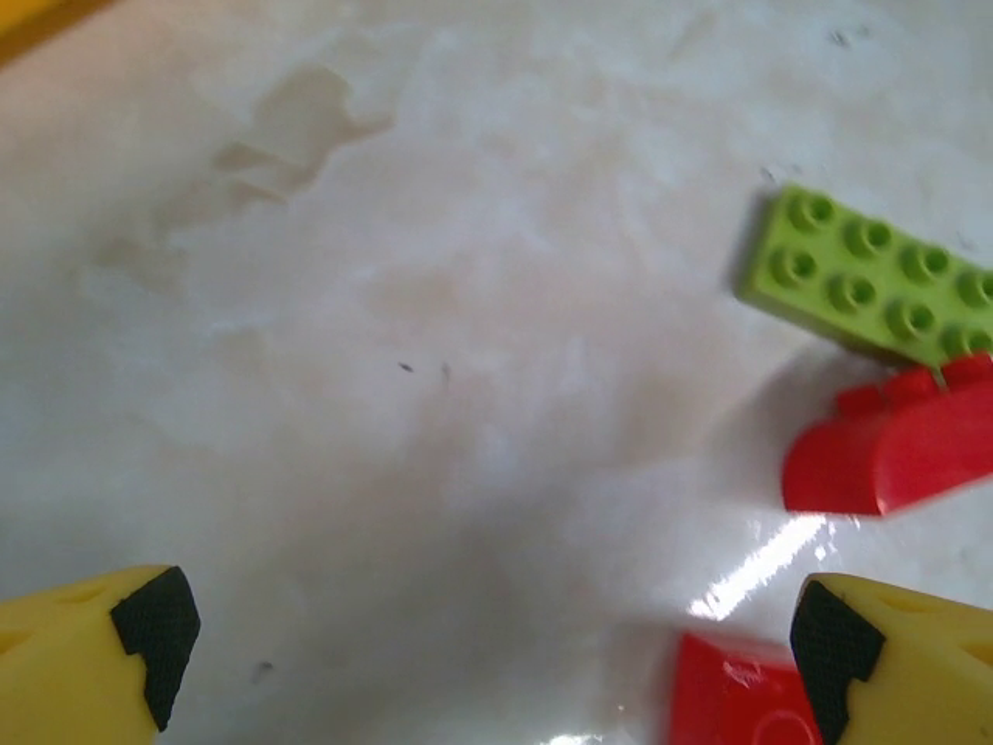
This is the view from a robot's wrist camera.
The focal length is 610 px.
**From the end effector's own viewpoint, up or down to point at the lime green lego?**
up

**tcp to the lime green lego along the approach axis, how far
Measure in inches.**
3.2

**How much left-right adjustment before the fingers are lined up with the lime green lego? Measure in inches.**
3.4 right

